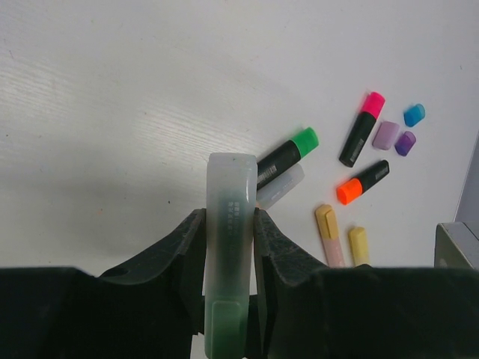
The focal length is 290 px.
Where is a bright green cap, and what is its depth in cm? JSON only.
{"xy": [307, 141], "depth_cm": 33.1}
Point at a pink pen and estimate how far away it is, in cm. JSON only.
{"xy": [325, 213], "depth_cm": 36.5}
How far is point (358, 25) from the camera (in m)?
0.37
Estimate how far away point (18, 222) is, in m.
0.21
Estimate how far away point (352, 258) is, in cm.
43.1
